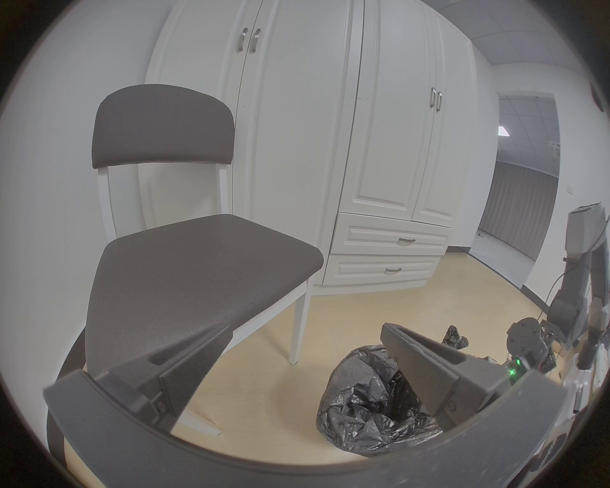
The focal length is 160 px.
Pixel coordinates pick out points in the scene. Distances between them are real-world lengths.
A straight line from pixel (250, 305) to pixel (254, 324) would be 6.7 centimetres long.
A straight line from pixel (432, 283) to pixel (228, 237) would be 135.0 centimetres long.
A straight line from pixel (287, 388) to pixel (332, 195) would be 68.0 centimetres long.
